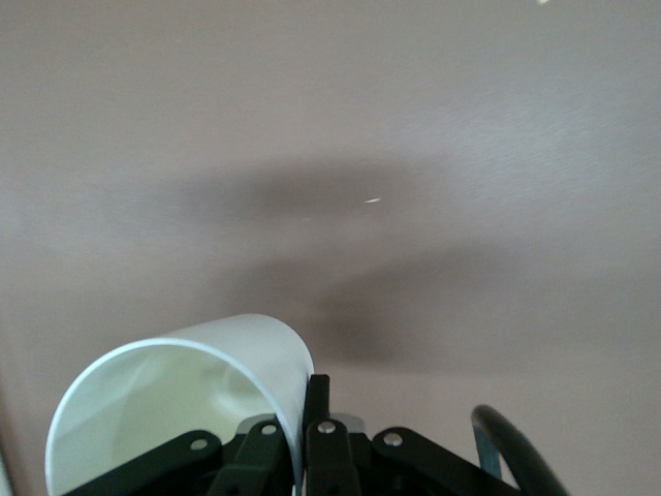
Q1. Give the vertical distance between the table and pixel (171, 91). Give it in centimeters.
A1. Roughly 0.0 cm

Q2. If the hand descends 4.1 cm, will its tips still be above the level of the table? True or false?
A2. True

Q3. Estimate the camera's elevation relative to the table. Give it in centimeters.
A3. Roughly 22.6 cm

